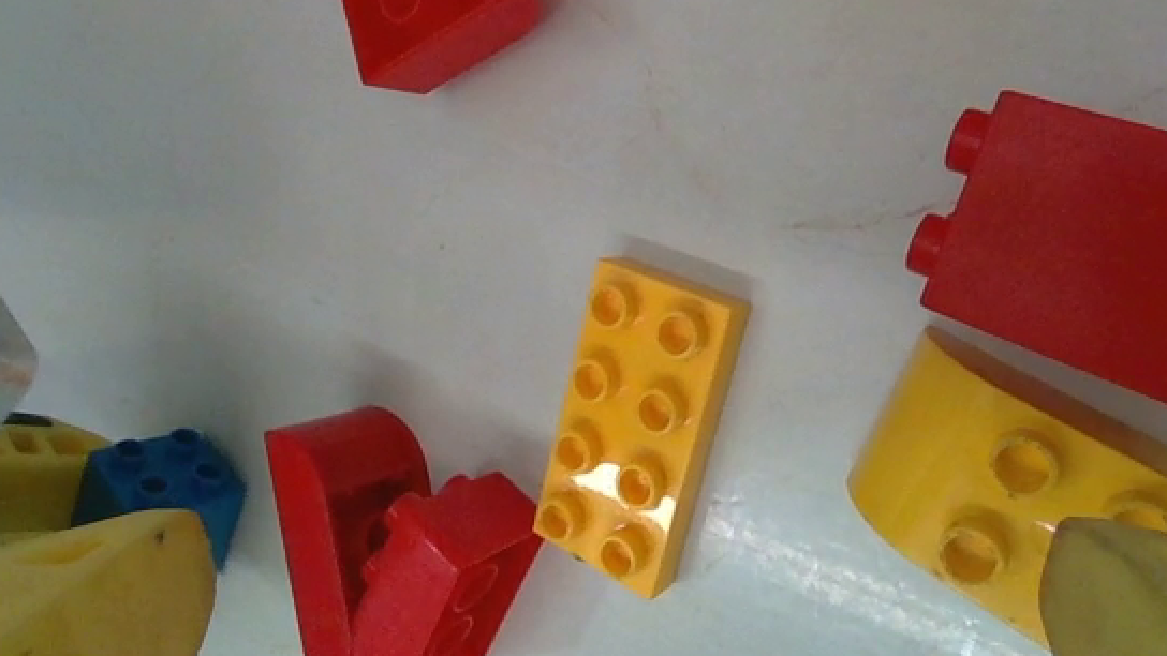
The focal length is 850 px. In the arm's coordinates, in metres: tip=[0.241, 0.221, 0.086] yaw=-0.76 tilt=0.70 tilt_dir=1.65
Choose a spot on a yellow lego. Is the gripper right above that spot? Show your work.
Yellow lego: pixel (659, 335)
Where the gripper would land: (837, 428)
Error right in the image: about -0.031 m
Error up in the image: about 0.016 m
Image right, in the arm's axes = (cos(yaw), sin(yaw)) = (cos(-0.76), sin(-0.76)) = (0.725, -0.689)
Image up, in the arm's axes = (-sin(yaw), cos(yaw)) = (0.689, 0.725)
Move = error right * image right + error up * image up = -0.031 * (0.725, -0.689) + 0.016 * (0.689, 0.725) = (-0.011, 0.033) m
Goal = tip + move = (0.241, 0.221) + (-0.011, 0.033) = (0.230, 0.254) m
Distance to move = sqrt((-0.011)^2 + 0.033^2) = 0.035 m
Lined up (within 0.02 m)? 0.035 >= 0.02, so no
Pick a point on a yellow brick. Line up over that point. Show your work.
Yellow brick: pixel (979, 457)
Where the gripper would land: (837, 428)
Error right in the image: about 0.028 m
Error up in the image: about 0.003 m
Image right, in the arm's axes = (cos(yaw), sin(yaw)) = (cos(-0.76), sin(-0.76)) = (0.725, -0.689)
Image up, in the arm's axes = (-sin(yaw), cos(yaw)) = (0.689, 0.725)
Move = error right * image right + error up * image up = 0.028 * (0.725, -0.689) + 0.003 * (0.689, 0.725) = (0.022, -0.017) m
Goal = tip + move = (0.241, 0.221) + (0.022, -0.017) = (0.263, 0.204) m
Distance to move = sqrt(0.022^2 + (-0.017)^2) = 0.028 m
Lined up before moving (within 0.02 m)? 0.028 >= 0.02, so no
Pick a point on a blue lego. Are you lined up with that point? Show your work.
Blue lego: pixel (179, 470)
Where the gripper would land: (837, 428)
Error right in the image: about -0.193 m
Error up in the image: about -0.035 m
Image right, in the arm's axes = (cos(yaw), sin(yaw)) = (cos(-0.76), sin(-0.76)) = (0.725, -0.689)
Image up, in the arm's axes = (-sin(yaw), cos(yaw)) = (0.689, 0.725)
Move = error right * image right + error up * image up = -0.193 * (0.725, -0.689) + (-0.035) * (0.689, 0.725) = (-0.164, 0.108) m
Goal = tip + move = (0.241, 0.221) + (-0.164, 0.108) = (0.077, 0.329) m
Distance to move = sqrt((-0.164)^2 + 0.108^2) = 0.196 m
Lined up (within 0.02 m)? 0.196 >= 0.02, so no
